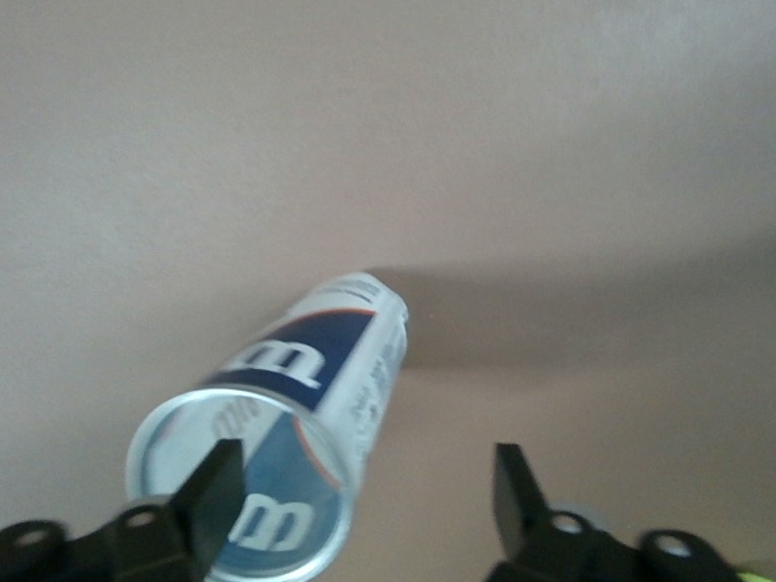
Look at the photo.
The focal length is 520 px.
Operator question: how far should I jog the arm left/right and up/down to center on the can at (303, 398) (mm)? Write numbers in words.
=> Left twenty-one millimetres / up twenty-six millimetres.
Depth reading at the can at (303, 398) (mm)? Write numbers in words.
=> One hundred sixty-six millimetres.
